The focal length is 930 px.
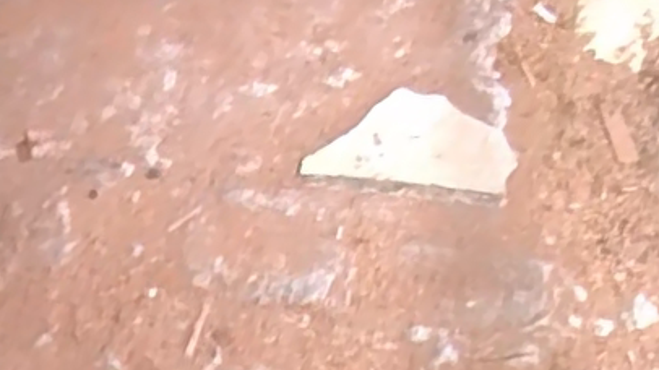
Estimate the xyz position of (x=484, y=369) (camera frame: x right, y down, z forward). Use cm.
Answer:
(13.6, 16.2, 80.9)

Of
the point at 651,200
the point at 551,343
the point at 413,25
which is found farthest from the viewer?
the point at 413,25

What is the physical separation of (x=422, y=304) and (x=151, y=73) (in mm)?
394

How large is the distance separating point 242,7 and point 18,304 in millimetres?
389

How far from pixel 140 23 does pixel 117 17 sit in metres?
0.033

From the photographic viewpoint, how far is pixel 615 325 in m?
0.822

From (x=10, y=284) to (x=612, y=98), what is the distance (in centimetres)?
63.5

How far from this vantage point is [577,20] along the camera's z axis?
3.362 feet

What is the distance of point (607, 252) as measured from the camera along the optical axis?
2.845 feet

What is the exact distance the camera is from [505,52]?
1002 millimetres

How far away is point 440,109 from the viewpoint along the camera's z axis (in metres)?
0.940

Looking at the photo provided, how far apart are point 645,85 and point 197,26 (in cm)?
50.6

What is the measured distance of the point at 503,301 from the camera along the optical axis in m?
0.838

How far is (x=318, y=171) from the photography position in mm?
904

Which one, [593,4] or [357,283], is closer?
[357,283]

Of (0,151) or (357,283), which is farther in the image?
(0,151)

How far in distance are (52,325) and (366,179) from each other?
31.5 cm

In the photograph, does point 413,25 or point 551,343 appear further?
point 413,25

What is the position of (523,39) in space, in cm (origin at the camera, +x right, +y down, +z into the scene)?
(21.5, -16.2, 101.0)

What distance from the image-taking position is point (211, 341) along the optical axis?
2.790 feet

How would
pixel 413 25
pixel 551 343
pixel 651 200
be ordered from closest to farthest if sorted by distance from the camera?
pixel 551 343
pixel 651 200
pixel 413 25

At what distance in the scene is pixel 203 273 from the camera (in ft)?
2.854

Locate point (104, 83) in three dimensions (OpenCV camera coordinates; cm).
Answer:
(-23.8, -10.9, 101.0)
